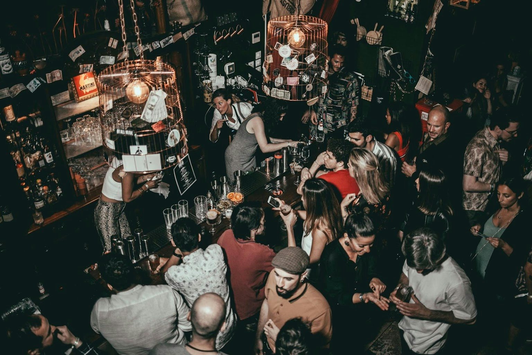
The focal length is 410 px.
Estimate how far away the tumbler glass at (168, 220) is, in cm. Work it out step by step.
Edges: (165, 208), (170, 228)
True span ≈ 20.0 cm
Span in pixels = √((170 - 165)² + (228 - 208)²) = 21 px
Depth = focal length · true span / span in pixels = 410 · 20.0 / 21 = 390.5 cm
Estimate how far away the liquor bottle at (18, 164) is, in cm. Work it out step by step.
Edges: (14, 151), (22, 177)
True span ≈ 29.1 cm
Span in pixels = √((22 - 14)² + (177 - 151)²) = 27 px
Depth = focal length · true span / span in pixels = 410 · 29.1 / 27 = 441.9 cm
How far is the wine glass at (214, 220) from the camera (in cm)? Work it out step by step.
Edges: (210, 209), (213, 234)
True span ≈ 24.3 cm
Span in pixels = √((213 - 210)² + (234 - 209)²) = 25 px
Depth = focal length · true span / span in pixels = 410 · 24.3 / 25 = 398.5 cm
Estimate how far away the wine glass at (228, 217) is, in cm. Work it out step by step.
Edges: (228, 208), (227, 228)
True span ≈ 20.3 cm
Span in pixels = √((228 - 227)² + (228 - 208)²) = 20 px
Depth = focal length · true span / span in pixels = 410 · 20.3 / 20 = 416.1 cm
